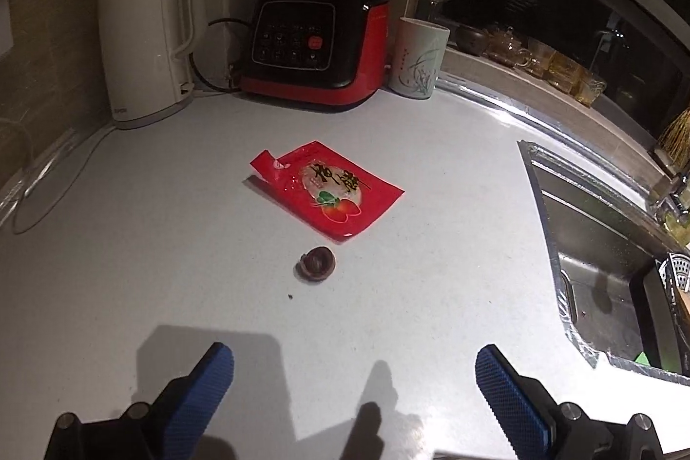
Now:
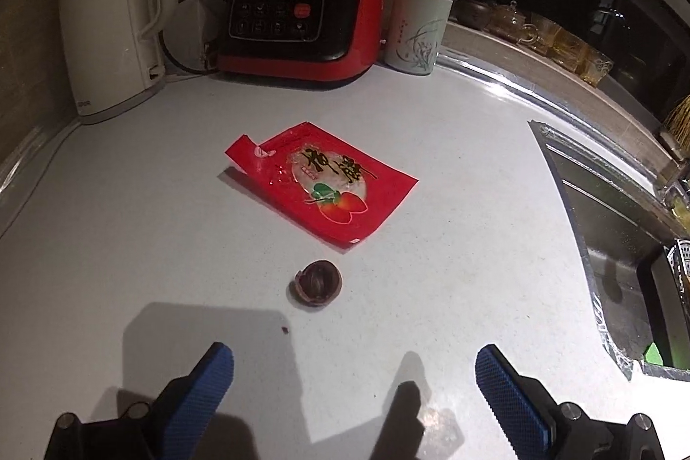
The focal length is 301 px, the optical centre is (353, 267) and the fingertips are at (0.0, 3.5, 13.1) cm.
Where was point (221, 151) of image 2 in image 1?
[246, 162]
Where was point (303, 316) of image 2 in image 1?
[304, 288]
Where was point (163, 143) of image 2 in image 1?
[194, 153]
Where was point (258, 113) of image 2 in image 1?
[274, 131]
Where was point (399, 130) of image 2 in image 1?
[395, 149]
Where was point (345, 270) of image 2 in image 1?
[339, 256]
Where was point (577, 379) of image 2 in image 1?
[535, 359]
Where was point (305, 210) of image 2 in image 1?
[311, 211]
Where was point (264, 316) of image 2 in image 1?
[271, 296]
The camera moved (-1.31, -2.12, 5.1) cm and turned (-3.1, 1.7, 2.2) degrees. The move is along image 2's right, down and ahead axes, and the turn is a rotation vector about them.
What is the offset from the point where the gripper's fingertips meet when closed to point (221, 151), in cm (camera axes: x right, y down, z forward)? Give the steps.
Same point in image 1: (246, 162)
Lens distortion: too large to triangulate
Estimated depth ≈ 22.7 cm
Right of the camera ≈ -11.3 cm
Down from the camera ≈ -10.0 cm
From the fingertips = (right, down, depth) - fingertips = (-11.3, -10.0, 22.7) - (0.0, 3.5, 13.1) = (-11.3, -13.5, 9.6) cm
Would the fingertips close on that exact spot? no
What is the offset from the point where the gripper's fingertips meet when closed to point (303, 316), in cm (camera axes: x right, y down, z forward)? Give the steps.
Same point in image 1: (304, 288)
Lens distortion: small
Without the rotation = (304, 288) rotated by (3.1, -1.7, -2.2) degrees = (295, 274)
Parallax in y = 274 - 316 = -42 px
Pixels from centre = 274 - 267 = 7 px
Depth = (focal length × move down - pixels from centre × move ahead) / parallax = (301 × (-2.12) - 7 × 5.1) / (-42) = (-638.12 - 35.7) / (-42) = -673.82 / (-42) = 16.0 cm
Right of the camera = (x - centre x) × depth / focal length = (303 - 353) × 16.0 / 301 = -2.7 cm
Down from the camera = (y - centre y) × depth / focal length = (316 - 267) × 16.0 / 301 = 2.6 cm
From the fingertips = (right, down, depth) - fingertips = (-2.7, 2.6, 16.0) - (0.0, 3.5, 13.1) = (-2.7, -0.9, 2.9) cm
Would the fingertips close on that exact spot? no
